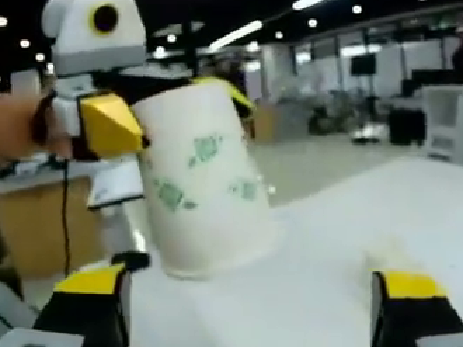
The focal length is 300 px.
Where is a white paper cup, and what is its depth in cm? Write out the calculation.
Position in the image: (206, 193)
Endpoints: (177, 88), (222, 270)
Apparent span = √((222 - 177)² + (270 - 88)²) = 187 px
Real span ≈ 8.2 cm
Distance = focal length · real span / apparent span = 300 · 8.2 / 187 = 13.2 cm
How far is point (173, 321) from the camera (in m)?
0.401
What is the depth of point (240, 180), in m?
0.131
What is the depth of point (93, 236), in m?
1.809
